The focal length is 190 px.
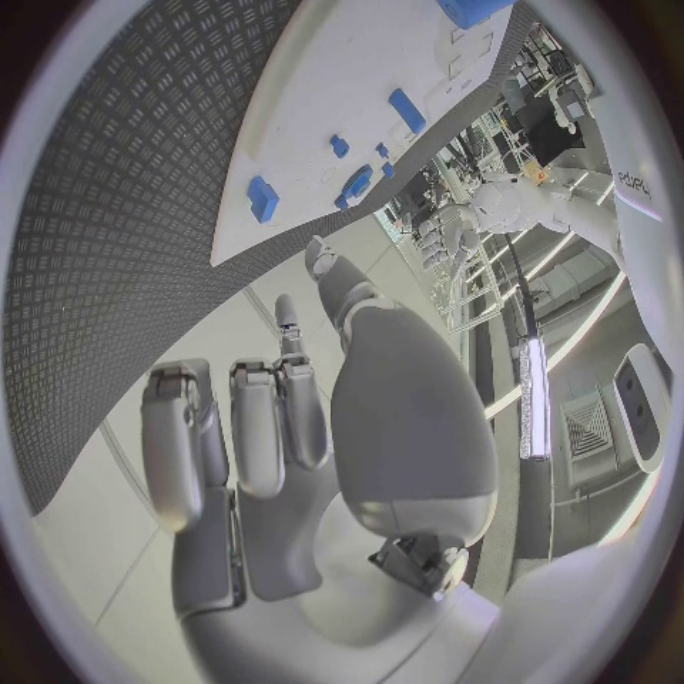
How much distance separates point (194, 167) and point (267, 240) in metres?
0.172

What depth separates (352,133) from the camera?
157mm

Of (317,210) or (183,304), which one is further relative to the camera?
(317,210)

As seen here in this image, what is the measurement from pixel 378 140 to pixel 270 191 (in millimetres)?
196

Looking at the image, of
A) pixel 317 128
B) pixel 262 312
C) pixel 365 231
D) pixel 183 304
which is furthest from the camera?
pixel 365 231

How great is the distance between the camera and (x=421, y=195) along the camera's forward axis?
1531mm

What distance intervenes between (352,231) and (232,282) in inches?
49.14

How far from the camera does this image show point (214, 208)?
127 millimetres

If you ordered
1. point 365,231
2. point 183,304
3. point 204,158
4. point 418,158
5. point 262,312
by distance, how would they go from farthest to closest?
point 365,231 > point 262,312 > point 418,158 > point 183,304 > point 204,158

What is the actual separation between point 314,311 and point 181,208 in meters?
1.205

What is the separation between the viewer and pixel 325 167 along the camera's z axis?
0.633 ft

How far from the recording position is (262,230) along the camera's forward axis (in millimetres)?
213

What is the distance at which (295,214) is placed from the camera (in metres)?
0.250

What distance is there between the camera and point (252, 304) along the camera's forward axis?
1.037 meters

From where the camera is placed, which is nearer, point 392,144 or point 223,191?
point 223,191

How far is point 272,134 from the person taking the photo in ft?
0.303

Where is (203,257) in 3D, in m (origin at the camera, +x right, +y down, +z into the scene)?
(-0.136, -0.070, 0.163)

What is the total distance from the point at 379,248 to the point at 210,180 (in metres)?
1.480

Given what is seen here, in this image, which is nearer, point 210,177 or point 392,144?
point 210,177

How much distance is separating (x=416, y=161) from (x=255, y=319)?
97.2 centimetres

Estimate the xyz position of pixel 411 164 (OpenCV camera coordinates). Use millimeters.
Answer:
(226, -430, 462)

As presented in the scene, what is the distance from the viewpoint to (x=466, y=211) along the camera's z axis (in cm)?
33.6

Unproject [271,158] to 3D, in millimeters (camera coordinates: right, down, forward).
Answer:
(-49, -112, 117)
